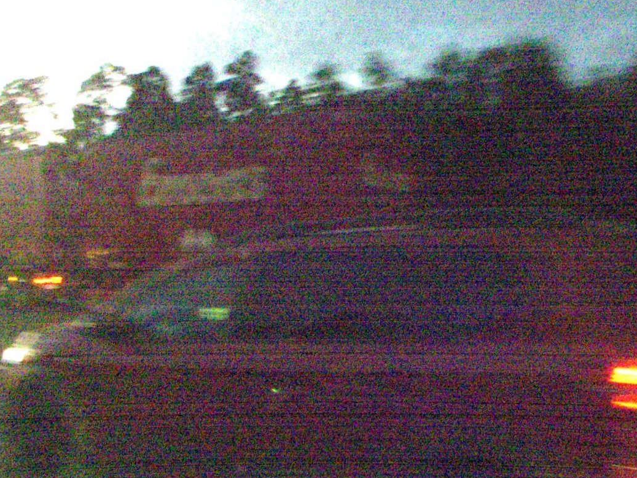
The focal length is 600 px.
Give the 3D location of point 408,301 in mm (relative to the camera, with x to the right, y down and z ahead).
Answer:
(402, 269, 2666)

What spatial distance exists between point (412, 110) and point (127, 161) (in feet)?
21.8

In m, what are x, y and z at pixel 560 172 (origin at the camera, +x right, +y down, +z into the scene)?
(12.88, -3.39, 31.81)

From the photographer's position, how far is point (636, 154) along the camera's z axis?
38654 millimetres

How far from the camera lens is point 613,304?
7.17 ft

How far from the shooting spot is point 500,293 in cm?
242

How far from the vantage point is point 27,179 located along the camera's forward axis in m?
15.5

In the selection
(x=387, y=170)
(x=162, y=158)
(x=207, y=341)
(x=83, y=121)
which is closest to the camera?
(x=207, y=341)

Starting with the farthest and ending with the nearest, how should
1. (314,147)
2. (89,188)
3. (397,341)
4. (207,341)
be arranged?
(89,188)
(314,147)
(207,341)
(397,341)

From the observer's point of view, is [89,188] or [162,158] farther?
[89,188]

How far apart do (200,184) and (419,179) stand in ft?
14.8

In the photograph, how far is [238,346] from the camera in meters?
2.97

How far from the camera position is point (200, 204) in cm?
1229

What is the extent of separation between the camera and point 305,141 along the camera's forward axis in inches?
427

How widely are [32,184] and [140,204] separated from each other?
4.05 metres

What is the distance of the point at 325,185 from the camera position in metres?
10.6

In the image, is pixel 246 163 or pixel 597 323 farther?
pixel 246 163

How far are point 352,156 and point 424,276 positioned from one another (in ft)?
25.6

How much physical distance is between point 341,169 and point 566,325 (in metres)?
8.35

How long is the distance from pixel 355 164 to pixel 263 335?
24.7ft

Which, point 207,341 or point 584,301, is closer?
point 584,301

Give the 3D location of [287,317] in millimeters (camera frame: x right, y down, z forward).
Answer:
(-154, 376, 2991)

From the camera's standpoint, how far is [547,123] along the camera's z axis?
34.1 metres
